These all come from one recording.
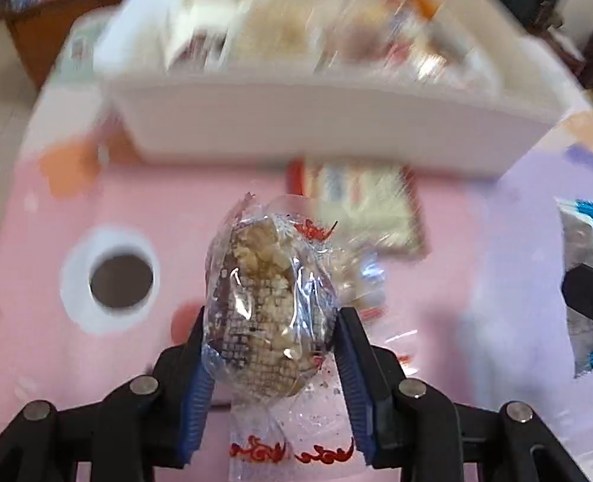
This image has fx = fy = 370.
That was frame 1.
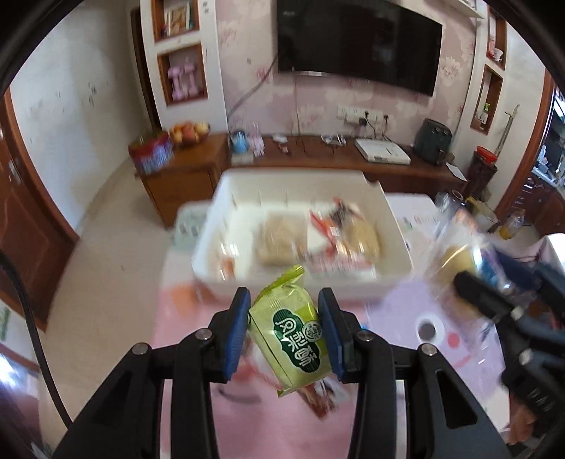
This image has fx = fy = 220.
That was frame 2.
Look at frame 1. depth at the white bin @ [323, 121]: 0.216 m
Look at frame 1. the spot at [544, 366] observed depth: 0.201 m
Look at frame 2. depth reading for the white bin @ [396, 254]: 0.312 m
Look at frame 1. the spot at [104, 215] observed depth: 0.217 m
